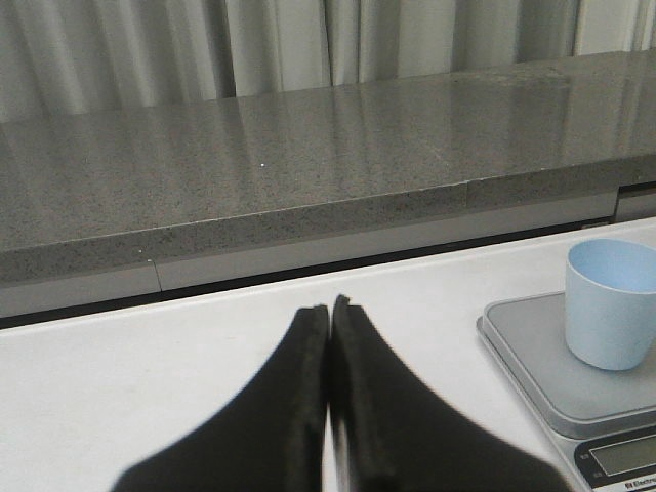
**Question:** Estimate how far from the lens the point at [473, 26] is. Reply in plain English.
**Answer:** The point at [473, 26] sits 120.8 centimeters from the camera.

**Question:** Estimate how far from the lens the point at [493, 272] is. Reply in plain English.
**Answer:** The point at [493, 272] sits 58.9 centimeters from the camera.

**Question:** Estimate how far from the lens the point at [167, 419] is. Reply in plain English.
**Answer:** The point at [167, 419] sits 42.4 centimeters from the camera.

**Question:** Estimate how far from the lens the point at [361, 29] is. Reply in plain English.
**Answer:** The point at [361, 29] sits 112.1 centimeters from the camera.

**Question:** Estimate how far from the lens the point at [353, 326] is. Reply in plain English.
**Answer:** The point at [353, 326] sits 10.3 centimeters from the camera.

